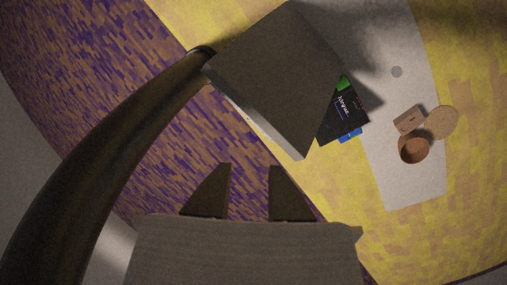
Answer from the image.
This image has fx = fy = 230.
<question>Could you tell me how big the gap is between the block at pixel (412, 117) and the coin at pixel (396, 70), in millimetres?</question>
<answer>76 millimeters</answer>
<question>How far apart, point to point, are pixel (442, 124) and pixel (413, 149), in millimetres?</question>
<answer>94 millimeters</answer>
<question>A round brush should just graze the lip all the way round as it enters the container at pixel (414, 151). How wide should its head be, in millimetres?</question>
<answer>73 millimeters</answer>
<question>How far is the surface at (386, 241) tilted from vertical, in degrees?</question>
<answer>90°</answer>
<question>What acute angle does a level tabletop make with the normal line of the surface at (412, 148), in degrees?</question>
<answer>89°</answer>
